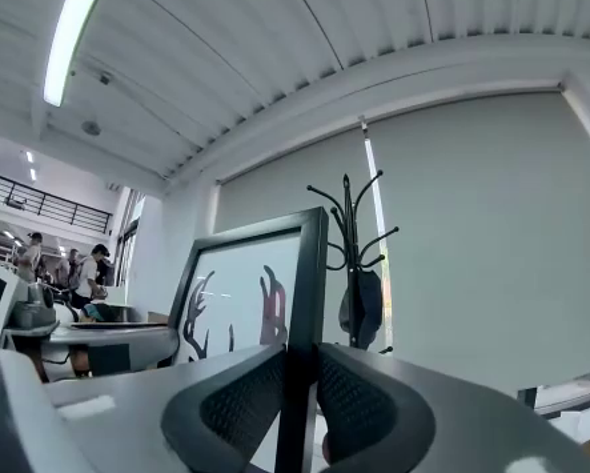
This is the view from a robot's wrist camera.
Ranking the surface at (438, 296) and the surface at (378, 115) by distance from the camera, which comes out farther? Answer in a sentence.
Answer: The surface at (378, 115) is the farther one.
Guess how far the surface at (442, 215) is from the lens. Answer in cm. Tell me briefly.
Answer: Depth: 100.2 cm.
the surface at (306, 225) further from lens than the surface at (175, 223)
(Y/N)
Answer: N
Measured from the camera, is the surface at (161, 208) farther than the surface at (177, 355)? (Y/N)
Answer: Y
